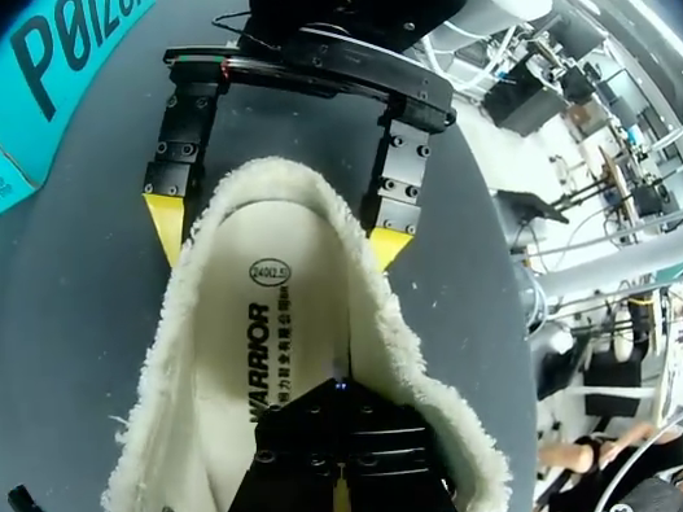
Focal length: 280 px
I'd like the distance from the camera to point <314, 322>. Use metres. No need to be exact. Close to 0.11m.
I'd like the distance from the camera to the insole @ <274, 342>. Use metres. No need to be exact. Close to 0.11m.
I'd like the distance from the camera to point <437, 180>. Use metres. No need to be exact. Close to 0.21m.
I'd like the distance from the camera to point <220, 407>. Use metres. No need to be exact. Close to 0.09m.
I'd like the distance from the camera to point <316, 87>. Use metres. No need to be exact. Close to 0.11m.
